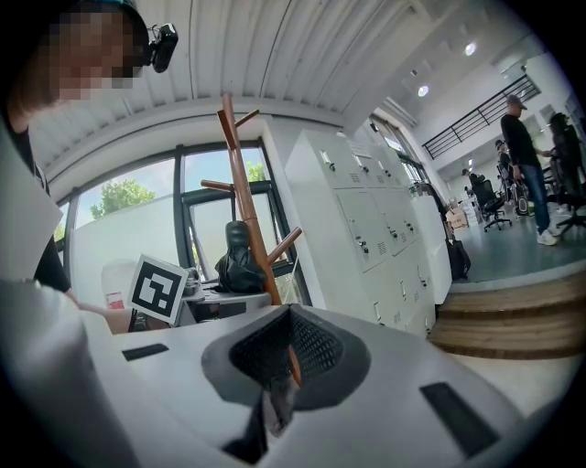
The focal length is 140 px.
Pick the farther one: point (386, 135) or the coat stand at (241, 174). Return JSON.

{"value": "point (386, 135)"}

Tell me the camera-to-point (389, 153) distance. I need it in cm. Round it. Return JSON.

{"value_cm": 110}

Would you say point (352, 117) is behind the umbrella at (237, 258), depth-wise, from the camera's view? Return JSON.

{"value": true}

